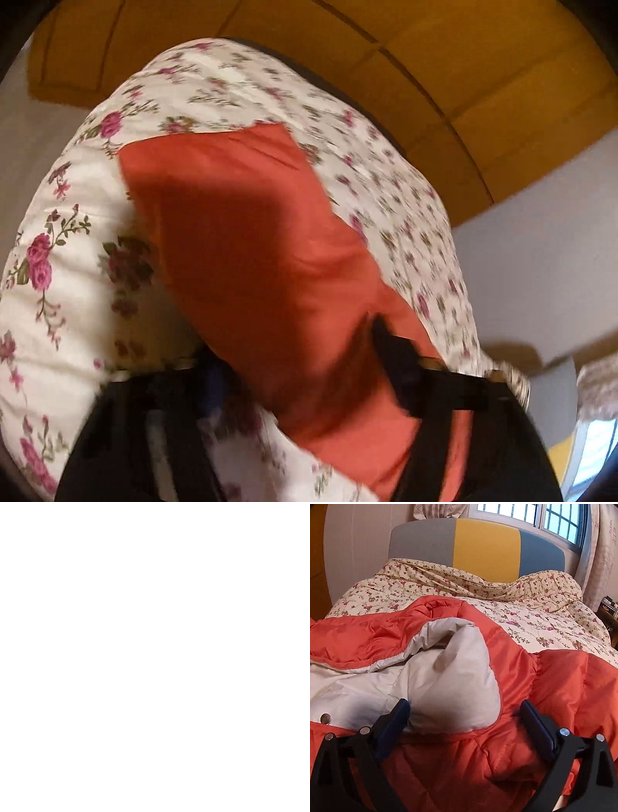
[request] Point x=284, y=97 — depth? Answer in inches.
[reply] 9.5 in
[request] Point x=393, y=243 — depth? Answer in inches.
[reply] 10.4 in
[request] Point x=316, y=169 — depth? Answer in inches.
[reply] 8.6 in
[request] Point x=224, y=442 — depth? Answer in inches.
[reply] 3.4 in
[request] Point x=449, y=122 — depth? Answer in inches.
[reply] 25.8 in
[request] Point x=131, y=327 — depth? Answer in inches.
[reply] 3.2 in
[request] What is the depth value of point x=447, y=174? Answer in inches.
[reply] 35.7 in
